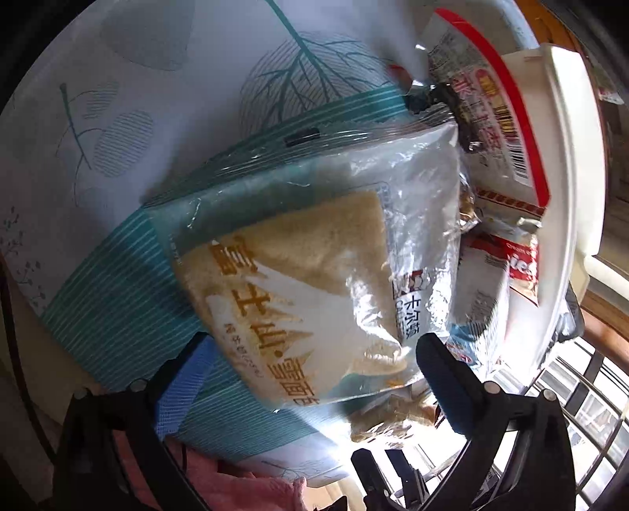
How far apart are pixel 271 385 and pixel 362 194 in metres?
0.089

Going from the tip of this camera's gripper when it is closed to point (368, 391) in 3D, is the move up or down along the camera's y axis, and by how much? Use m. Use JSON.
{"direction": "down", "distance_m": 0.030}

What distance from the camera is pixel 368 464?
0.523 feet

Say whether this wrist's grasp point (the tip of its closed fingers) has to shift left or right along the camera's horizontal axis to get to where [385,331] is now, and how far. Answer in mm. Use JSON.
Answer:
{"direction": "right", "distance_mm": 30}

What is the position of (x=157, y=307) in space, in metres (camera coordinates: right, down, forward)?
(-0.077, 0.020, 0.101)

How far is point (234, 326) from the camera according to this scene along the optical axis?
0.085 metres

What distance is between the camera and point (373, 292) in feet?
0.274

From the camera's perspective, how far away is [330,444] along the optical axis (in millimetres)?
206

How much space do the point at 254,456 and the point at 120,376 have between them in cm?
15.2

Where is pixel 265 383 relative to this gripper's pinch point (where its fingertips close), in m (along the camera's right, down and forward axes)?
(-0.021, 0.019, -0.030)

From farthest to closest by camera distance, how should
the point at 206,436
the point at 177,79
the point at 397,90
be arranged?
the point at 206,436
the point at 397,90
the point at 177,79

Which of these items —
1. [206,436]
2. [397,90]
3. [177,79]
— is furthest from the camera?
[206,436]

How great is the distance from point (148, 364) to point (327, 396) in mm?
104

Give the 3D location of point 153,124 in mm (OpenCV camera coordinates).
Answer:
(-66, -59, 71)

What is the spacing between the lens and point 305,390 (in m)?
0.102

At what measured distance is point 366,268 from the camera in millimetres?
79

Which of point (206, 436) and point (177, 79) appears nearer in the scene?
point (177, 79)

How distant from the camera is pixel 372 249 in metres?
0.076

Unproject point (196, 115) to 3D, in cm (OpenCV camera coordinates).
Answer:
(-4.7, -6.2, 7.7)

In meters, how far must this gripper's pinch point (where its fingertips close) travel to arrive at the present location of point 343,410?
0.104

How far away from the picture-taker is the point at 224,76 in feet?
0.240

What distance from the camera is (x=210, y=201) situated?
0.219 ft

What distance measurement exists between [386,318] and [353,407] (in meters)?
0.138

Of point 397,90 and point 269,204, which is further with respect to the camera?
point 397,90

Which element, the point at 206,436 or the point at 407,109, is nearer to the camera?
the point at 407,109

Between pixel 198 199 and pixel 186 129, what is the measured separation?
4.1cm

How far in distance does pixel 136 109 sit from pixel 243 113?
49mm
